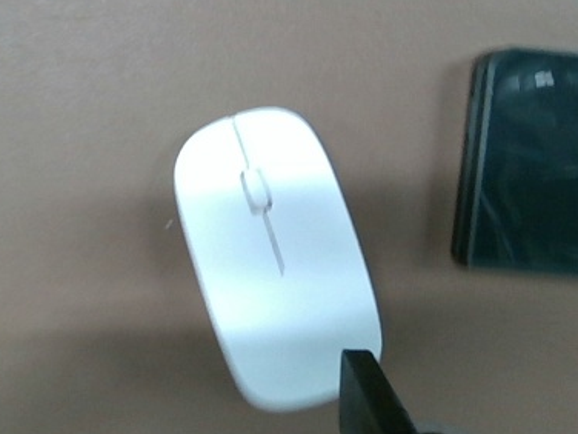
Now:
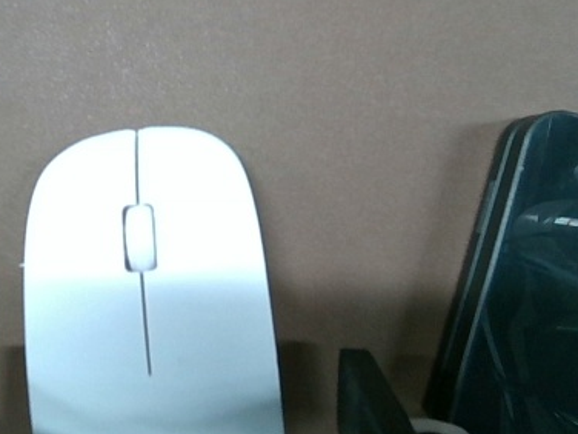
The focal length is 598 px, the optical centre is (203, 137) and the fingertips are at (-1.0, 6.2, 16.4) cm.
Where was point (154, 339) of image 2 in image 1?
[281, 252]
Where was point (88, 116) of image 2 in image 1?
[191, 114]
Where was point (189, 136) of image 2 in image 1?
[270, 114]
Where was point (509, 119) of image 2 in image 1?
[475, 54]
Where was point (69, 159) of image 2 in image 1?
[194, 148]
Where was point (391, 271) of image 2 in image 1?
[415, 173]
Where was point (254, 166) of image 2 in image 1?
[312, 123]
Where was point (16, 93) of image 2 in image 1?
[135, 109]
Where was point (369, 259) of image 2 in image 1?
[400, 168]
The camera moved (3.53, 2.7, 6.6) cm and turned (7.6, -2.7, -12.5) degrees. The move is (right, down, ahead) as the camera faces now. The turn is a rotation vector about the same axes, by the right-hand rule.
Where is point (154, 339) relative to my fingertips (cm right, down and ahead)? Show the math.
In image 1: (281, 252)
Lens distortion: small
With the camera's turn undone = (281, 252) rotated by (-7.6, 2.7, 12.5) degrees = (276, 356)
Disparity in x = 276 - 154 = 122 px
Pixels from centre = 276 - 203 = 73 px
Depth = (focal length * move right - pixels from centre * move ahead) / disparity = (598 * 3.53 - 73 * 6.6) / 122 = (2110.94 - 481.8) / 122 = 1629.14 / 122 = 13.4 cm
Right of the camera = (x - centre x) * depth / focal length = (154 - 203) * 13.4 / 598 = -1.1 cm
Down from the camera = (y - centre y) * depth / focal length = (339 - 137) * 13.4 / 598 = 4.5 cm
From the fingertips = (right, down, depth) - fingertips = (-1.1, 4.5, 13.4) - (-1.0, 6.2, 16.4) = (-0.1, -1.7, -3.0) cm
Between the fingers? no
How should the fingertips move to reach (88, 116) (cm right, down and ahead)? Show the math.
In image 1: (191, 114)
Lens distortion: small
With the camera's turn undone = (191, 114) rotated by (-7.6, 2.7, 12.5) degrees = (216, 194)
Disparity in x = 216 - 88 = 128 px
Pixels from centre = 216 - 203 = 13 px
Depth = (focal length * move right - pixels from centre * move ahead) / disparity = (598 * 3.53 - 13 * 6.6) / 128 = (2110.94 - 85.8) / 128 = 2025.14 / 128 = 15.8 cm
Right of the camera = (x - centre x) * depth / focal length = (88 - 203) * 15.8 / 598 = -3.0 cm
Down from the camera = (y - centre y) * depth / focal length = (116 - 137) * 15.8 / 598 = -0.6 cm
From the fingertips = (right, down, depth) - fingertips = (-3.0, -0.6, 15.8) - (-1.0, 6.2, 16.4) = (-2.0, -6.8, -0.6) cm
Between the fingers? no
